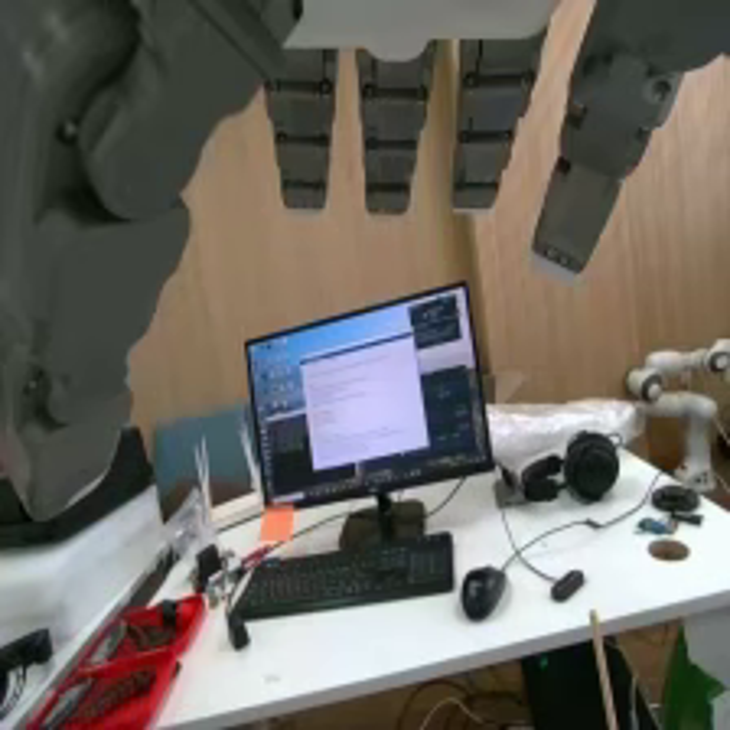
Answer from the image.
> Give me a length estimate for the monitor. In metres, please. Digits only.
0.528
